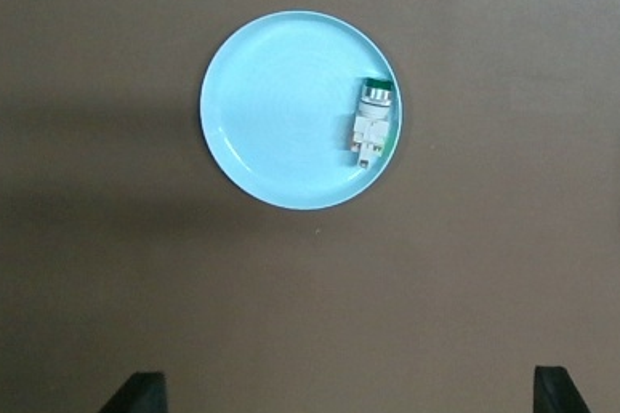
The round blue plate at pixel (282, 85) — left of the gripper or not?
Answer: yep
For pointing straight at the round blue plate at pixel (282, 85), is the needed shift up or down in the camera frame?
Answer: up
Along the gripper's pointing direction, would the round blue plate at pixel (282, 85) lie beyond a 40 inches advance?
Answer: nope
